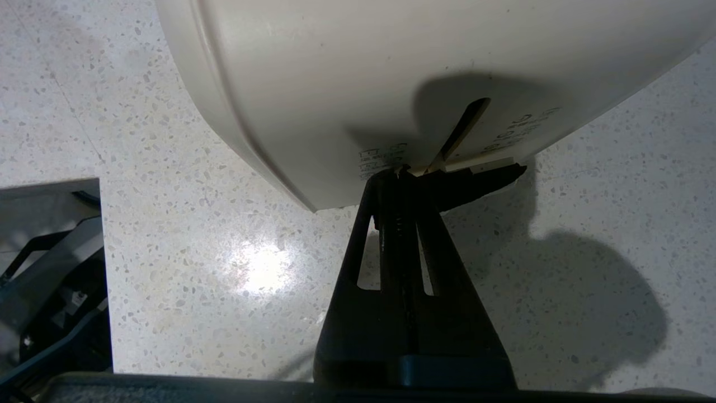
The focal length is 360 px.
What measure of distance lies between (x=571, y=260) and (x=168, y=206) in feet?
0.854

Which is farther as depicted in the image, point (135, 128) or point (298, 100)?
point (135, 128)

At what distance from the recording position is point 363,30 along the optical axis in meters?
0.061

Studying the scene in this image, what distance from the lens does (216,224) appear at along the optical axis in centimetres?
22.6

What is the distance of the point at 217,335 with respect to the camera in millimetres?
222

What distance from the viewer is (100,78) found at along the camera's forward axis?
0.228 m

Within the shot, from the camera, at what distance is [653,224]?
230 mm

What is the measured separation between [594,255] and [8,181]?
378 millimetres

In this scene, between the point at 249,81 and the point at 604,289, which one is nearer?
the point at 249,81

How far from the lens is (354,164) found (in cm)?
10.2

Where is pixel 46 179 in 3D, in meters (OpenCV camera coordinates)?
(-0.201, -0.015, 0.226)

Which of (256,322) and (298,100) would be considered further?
(256,322)

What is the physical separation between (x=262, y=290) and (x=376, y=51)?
19.2cm

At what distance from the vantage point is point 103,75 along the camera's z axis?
228 mm

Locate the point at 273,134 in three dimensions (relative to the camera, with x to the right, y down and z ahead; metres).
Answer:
(-0.019, -0.015, 0.076)

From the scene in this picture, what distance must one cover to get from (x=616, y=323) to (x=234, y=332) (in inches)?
9.53

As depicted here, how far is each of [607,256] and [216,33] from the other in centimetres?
25.7

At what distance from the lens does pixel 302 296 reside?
22.4cm

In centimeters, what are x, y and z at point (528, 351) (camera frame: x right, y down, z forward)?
(10.7, 9.4, 22.4)

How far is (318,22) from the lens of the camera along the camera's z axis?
6.0 centimetres

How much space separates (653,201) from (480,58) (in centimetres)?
23.8
